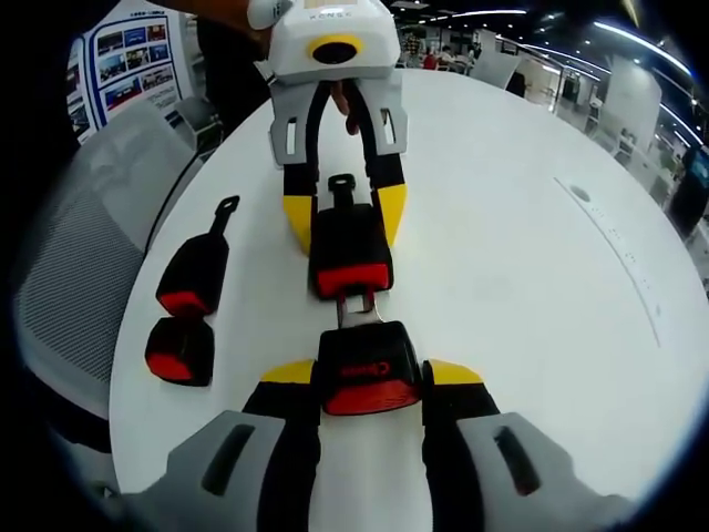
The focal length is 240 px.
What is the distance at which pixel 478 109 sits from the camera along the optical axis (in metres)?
0.486

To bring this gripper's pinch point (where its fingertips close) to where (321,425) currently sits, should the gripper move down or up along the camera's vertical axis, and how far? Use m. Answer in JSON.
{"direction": "down", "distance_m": 0.029}

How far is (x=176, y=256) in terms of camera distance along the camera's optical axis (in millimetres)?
155

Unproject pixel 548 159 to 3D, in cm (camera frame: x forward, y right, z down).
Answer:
(30.1, 34.6, -18.8)

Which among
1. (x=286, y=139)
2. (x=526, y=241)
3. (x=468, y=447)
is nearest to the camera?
(x=468, y=447)

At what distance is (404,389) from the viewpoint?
97 millimetres

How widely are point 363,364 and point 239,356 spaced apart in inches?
3.44

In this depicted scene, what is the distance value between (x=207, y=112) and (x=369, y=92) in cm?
279.4

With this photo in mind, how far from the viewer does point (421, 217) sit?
0.203 meters

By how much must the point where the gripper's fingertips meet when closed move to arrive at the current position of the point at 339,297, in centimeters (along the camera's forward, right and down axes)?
(2.4, -1.9, -3.8)

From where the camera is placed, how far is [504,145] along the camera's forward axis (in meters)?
0.318

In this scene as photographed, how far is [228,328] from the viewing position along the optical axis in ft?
0.475

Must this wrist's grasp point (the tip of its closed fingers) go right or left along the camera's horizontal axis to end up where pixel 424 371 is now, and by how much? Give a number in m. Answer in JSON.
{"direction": "right", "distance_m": 0.028}

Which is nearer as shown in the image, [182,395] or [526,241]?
[182,395]

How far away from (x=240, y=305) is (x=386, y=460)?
14.2 centimetres

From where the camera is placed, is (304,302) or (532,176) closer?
(304,302)

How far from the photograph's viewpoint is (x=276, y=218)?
216 mm

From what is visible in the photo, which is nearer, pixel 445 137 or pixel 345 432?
pixel 345 432

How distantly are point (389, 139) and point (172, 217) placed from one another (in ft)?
0.994

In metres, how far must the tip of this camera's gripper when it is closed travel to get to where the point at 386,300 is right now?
0.047

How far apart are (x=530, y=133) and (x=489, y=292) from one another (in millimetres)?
507

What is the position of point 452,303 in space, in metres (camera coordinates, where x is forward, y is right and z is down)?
(0.148, 0.061, 0.029)

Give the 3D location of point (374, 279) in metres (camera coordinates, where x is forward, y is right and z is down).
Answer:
(0.145, 0.008, 0.012)

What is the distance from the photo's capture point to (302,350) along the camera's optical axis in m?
0.134

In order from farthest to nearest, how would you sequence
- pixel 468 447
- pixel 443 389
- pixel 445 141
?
pixel 445 141 → pixel 443 389 → pixel 468 447

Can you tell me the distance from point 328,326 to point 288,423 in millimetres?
88

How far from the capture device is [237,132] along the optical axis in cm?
45.1
